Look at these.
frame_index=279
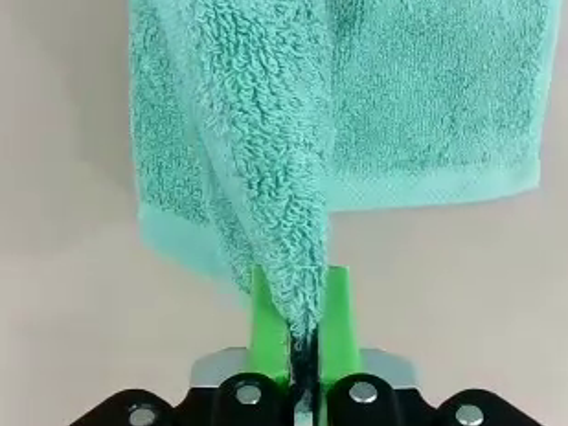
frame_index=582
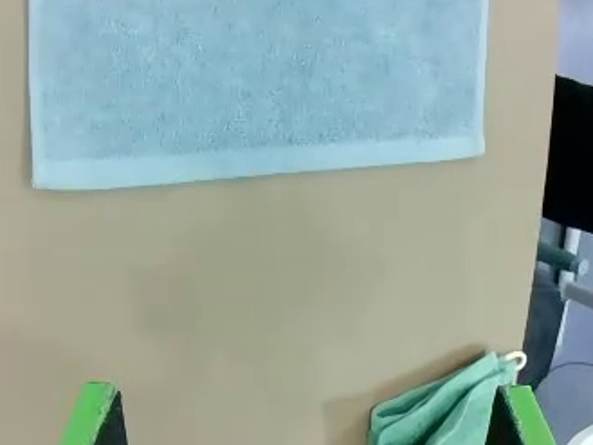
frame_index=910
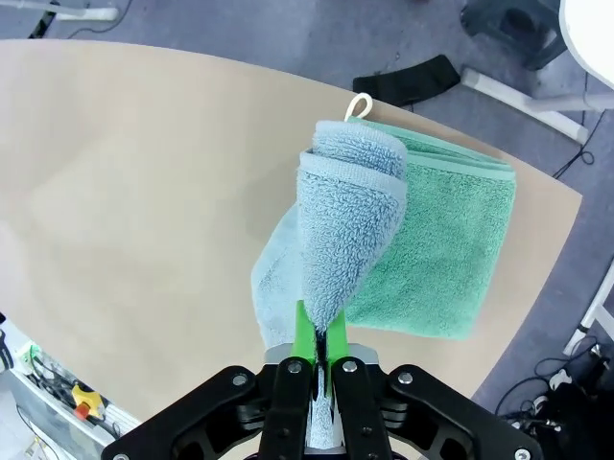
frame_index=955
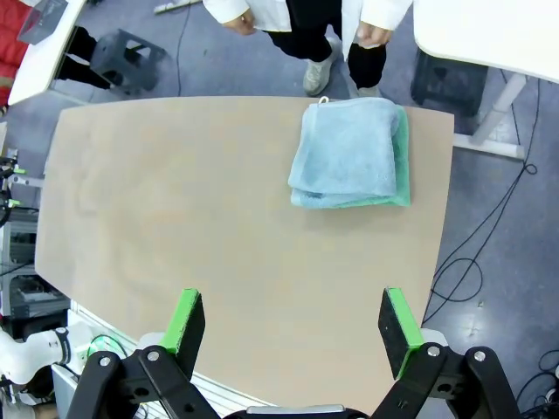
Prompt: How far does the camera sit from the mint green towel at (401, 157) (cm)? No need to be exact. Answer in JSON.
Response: {"estimate_cm": 48}

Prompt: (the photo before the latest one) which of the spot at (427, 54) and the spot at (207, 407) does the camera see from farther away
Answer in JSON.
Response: {"estimate": "spot at (427, 54)"}

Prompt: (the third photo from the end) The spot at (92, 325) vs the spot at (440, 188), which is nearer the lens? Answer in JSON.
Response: {"estimate": "spot at (92, 325)"}

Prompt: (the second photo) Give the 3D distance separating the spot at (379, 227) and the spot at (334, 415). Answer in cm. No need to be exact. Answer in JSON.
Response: {"estimate_cm": 16}

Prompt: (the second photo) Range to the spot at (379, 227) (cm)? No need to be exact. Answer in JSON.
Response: {"estimate_cm": 48}

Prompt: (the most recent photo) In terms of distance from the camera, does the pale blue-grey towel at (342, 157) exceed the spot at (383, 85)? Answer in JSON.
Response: {"estimate": false}

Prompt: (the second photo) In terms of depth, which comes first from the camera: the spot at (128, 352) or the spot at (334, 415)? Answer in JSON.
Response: {"estimate": "spot at (128, 352)"}

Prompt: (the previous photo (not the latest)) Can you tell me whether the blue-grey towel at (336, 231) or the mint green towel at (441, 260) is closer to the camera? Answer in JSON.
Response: {"estimate": "blue-grey towel"}

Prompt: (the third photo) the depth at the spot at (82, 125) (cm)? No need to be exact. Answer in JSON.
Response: {"estimate_cm": 36}

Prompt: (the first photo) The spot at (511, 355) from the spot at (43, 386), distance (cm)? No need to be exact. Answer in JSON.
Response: {"estimate_cm": 24}

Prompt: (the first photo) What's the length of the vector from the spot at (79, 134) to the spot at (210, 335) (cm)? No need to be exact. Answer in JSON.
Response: {"estimate_cm": 11}

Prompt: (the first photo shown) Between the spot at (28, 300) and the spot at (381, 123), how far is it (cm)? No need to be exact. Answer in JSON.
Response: {"estimate_cm": 17}

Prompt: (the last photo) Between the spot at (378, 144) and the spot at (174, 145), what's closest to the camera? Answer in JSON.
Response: {"estimate": "spot at (378, 144)"}

